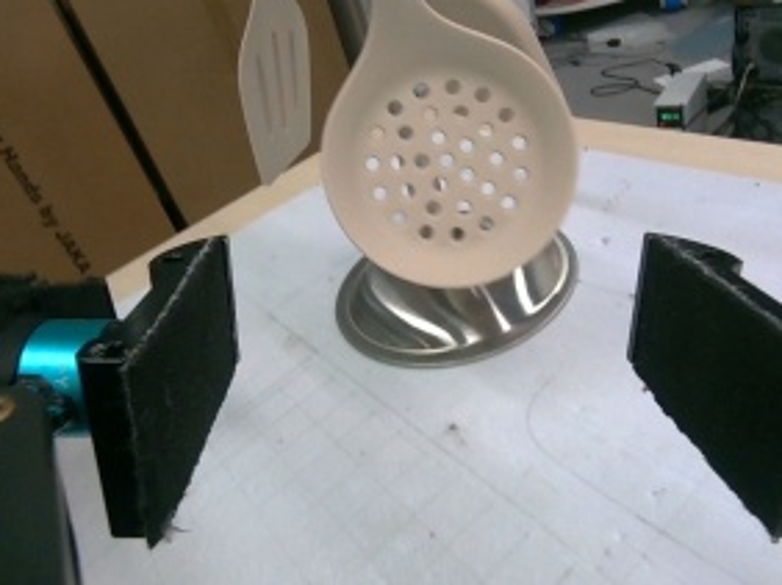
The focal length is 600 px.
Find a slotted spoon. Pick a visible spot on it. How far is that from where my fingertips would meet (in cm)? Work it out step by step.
Where the fingertips would meet: at (420, 286), depth ≈ 11.2 cm
Slotted spoon: at (453, 181), depth ≈ 27.8 cm
Ahead = object depth - fingertip depth = 27.8 - 11.2 = 16.6 cm
Right of the fingertips ≈ 2.8 cm
Down from the fingertips ≈ -3.8 cm
Total distance = √(ahead² + right² + down²) = √(16.6² + 2.8² + (-3.8)²) = 17.3 cm
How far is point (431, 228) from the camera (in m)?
0.286
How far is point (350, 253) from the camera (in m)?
0.433
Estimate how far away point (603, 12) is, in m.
2.724
